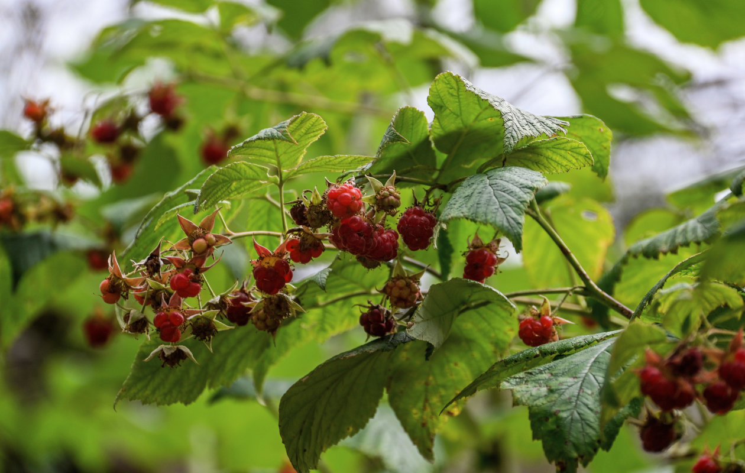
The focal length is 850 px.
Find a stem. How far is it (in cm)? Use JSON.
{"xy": [577, 266], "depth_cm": 34.4}
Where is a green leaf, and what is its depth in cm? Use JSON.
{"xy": [529, 361], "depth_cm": 32.4}
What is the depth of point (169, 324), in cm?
32.8
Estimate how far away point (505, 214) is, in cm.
28.6
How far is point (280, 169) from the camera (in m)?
0.35
